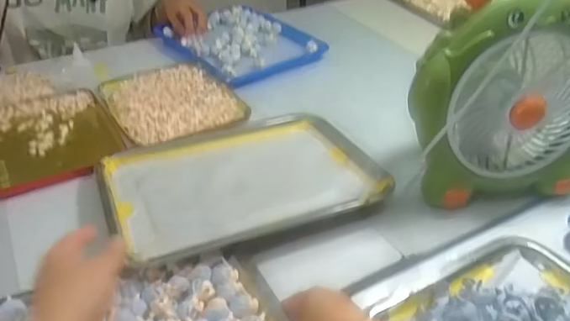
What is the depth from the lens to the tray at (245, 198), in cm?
69.6
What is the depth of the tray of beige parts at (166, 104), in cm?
89.3
